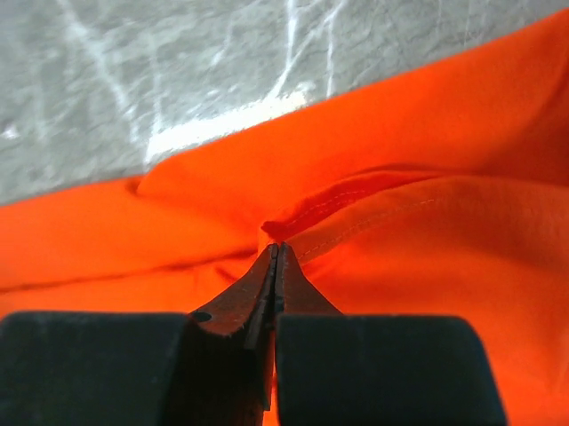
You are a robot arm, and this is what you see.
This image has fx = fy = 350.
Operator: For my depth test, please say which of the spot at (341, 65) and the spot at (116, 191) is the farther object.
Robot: spot at (116, 191)
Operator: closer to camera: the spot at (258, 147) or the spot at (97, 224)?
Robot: spot at (258, 147)
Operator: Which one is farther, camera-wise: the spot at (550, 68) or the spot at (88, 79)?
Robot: spot at (88, 79)
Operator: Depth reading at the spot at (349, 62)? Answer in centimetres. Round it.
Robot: 17
